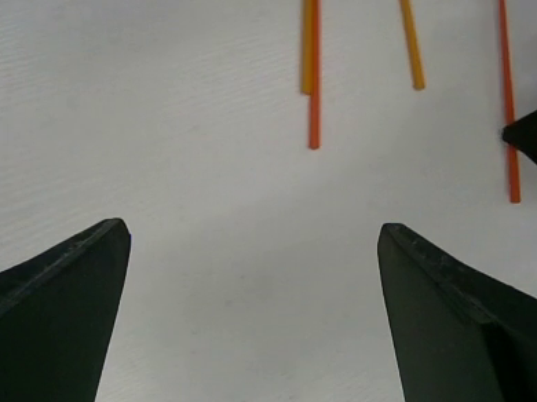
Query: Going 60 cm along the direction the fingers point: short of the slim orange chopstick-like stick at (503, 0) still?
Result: No
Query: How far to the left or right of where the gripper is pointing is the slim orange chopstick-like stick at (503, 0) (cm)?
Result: 19.4 cm right
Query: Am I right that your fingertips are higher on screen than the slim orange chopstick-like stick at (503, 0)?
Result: No
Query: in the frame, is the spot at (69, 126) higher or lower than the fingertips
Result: Higher
